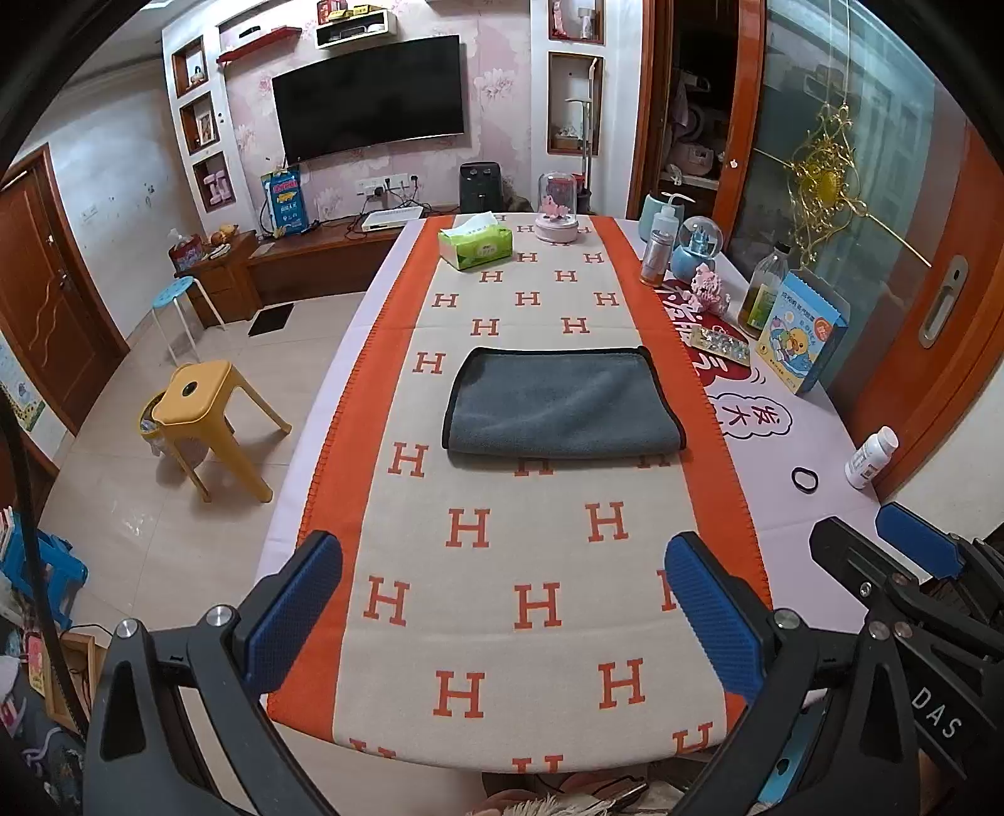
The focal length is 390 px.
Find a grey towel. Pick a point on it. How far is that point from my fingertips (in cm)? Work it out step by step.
Where the fingertips would meet: pixel (499, 525), depth: about 13.1 cm
Grey towel: pixel (562, 402), depth: about 49.1 cm
Ahead = object depth - fingertip depth = 49.1 - 13.1 = 36.0 cm
Right of the fingertips: about 8.0 cm
Down from the fingertips: about -6.4 cm
Distance = sqrt(ahead^2 + right^2 + down^2) = sqrt(36.0^2 + 8.0^2 + (-6.4)^2) = 37.4 cm
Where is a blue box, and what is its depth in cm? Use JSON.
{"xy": [801, 333], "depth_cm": 47.9}
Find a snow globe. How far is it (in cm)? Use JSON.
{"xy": [697, 248], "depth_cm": 68.2}
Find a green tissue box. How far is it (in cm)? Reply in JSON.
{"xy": [475, 248], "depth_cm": 74.0}
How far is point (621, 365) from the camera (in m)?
0.54
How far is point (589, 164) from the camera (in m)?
1.72
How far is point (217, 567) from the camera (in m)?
1.07
